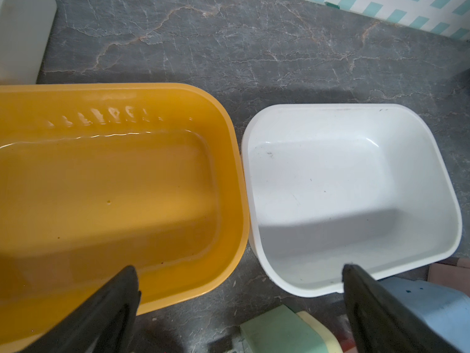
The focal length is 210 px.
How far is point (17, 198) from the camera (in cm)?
18.8
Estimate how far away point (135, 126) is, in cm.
22.1
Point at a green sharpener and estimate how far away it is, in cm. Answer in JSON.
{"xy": [278, 332], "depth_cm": 17.0}
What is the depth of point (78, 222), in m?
0.194
